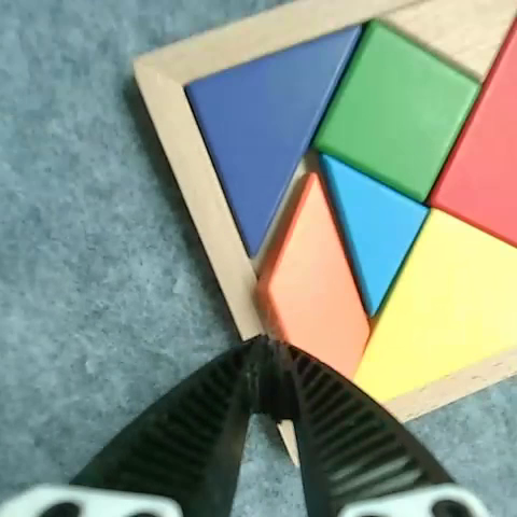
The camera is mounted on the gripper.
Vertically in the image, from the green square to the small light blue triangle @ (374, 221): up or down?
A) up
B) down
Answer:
B
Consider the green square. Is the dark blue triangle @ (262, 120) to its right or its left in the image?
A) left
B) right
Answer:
A
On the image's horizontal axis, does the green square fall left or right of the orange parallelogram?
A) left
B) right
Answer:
B
